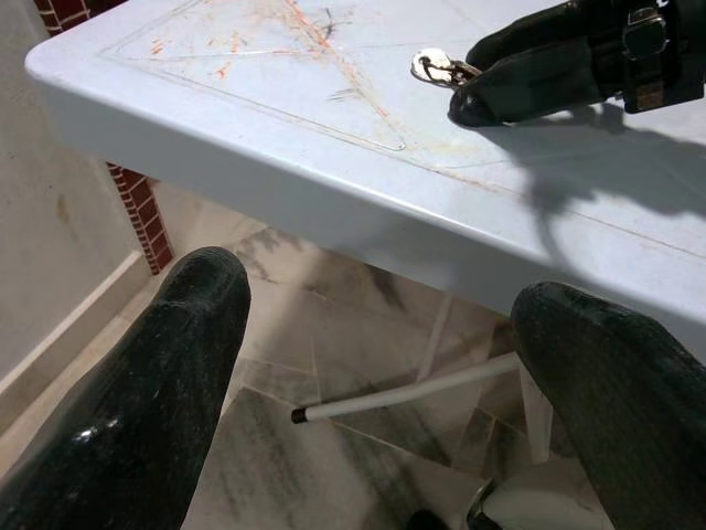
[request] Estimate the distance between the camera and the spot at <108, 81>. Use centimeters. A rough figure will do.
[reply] I'd say 21 cm.
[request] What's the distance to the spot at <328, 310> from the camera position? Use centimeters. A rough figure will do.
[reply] I'd estimate 96 cm.
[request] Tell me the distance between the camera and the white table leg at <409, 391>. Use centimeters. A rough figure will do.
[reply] I'd estimate 77 cm.
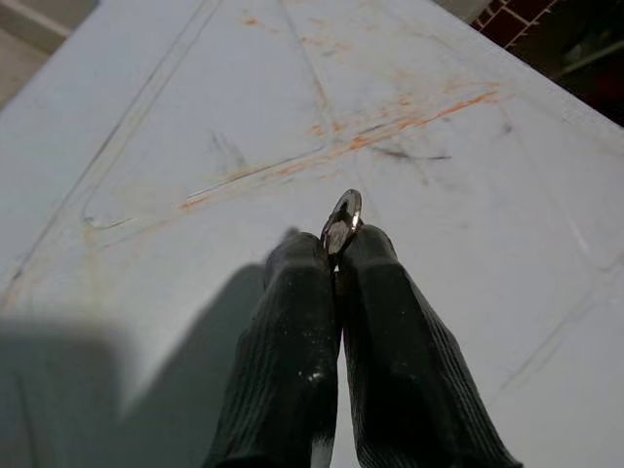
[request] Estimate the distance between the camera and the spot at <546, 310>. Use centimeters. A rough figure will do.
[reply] I'd say 16 cm.
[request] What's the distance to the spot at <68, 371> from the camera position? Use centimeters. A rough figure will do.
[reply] I'd estimate 9 cm.
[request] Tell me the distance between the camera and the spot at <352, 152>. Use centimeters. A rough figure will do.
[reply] I'd estimate 15 cm.
